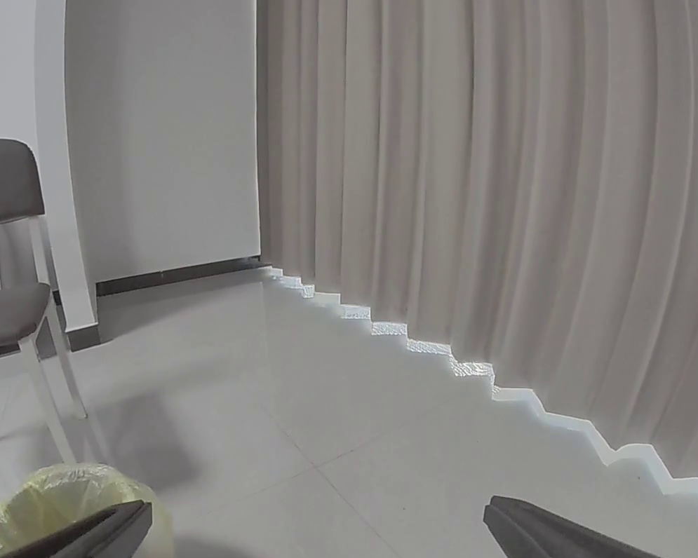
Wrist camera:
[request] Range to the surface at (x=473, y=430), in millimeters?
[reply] 940 mm
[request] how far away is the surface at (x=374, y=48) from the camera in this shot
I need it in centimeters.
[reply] 142.4 cm
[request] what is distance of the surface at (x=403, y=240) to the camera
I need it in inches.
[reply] 57.6 in
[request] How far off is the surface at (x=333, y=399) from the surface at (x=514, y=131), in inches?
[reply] 38.8 in
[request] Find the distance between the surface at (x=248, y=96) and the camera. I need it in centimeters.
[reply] 220.9 cm
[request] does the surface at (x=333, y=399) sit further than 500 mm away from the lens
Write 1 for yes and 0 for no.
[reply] 1
